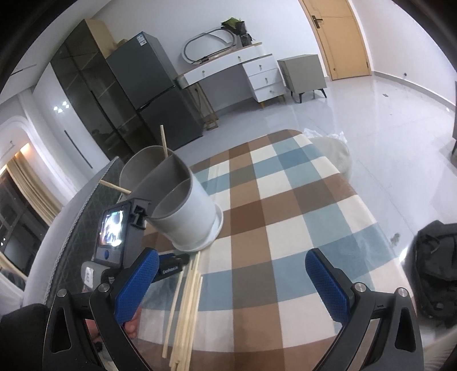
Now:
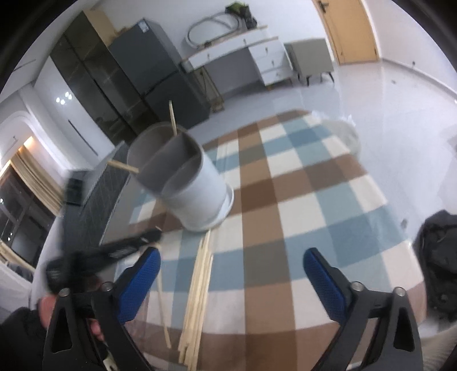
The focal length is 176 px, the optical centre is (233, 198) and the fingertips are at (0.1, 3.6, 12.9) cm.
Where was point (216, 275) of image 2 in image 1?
[205, 295]
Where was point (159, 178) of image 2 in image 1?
[150, 201]
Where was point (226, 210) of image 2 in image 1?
[216, 232]
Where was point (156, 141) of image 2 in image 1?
[148, 163]
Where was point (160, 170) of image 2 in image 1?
[151, 192]
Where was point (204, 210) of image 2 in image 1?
[194, 232]
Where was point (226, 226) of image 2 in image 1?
[216, 248]
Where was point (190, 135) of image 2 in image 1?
[181, 158]
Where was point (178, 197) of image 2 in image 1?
[168, 219]
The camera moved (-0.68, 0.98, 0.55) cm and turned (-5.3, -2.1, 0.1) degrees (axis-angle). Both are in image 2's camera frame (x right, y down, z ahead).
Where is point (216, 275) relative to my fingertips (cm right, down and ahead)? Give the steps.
Match in image 1: (205, 295)
Lens distortion: too large to triangulate
Depth by eye ≈ 23.9 cm
Right of the camera ≈ -2.4 cm
Down from the camera ≈ 11.3 cm
Offset = (right, down, depth) - fingertips = (-2.4, 11.3, 23.9) - (0.1, 3.6, 12.9) = (-2.5, 7.7, 11.0) cm
If I closed now, would that point be between the fingertips? no
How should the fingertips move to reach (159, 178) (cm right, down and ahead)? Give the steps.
Match in image 1: (150, 201)
Lens distortion: small
With the camera's turn undone = (150, 201) rotated by (5.3, 2.1, -0.1) degrees = (158, 185)
Shift in y = 185 - 178 = 7 px, too small to triangulate
Depth by eye ≈ 26.2 cm
Right of the camera ≈ -11.7 cm
Down from the camera ≈ -3.1 cm
Offset = (right, down, depth) - fingertips = (-11.7, -3.1, 26.2) - (0.1, 3.6, 12.9) = (-11.8, -6.7, 13.3) cm
If I closed now, would that point be between the fingertips? no
